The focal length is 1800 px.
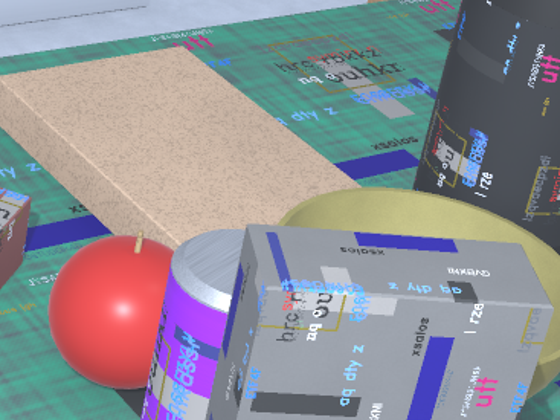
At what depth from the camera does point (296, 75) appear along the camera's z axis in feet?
3.54

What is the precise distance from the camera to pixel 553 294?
2.751 ft

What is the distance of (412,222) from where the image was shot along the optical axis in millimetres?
870

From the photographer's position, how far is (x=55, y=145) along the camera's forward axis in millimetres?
916

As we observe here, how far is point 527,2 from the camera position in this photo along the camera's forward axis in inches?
32.09

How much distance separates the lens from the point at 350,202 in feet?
2.81
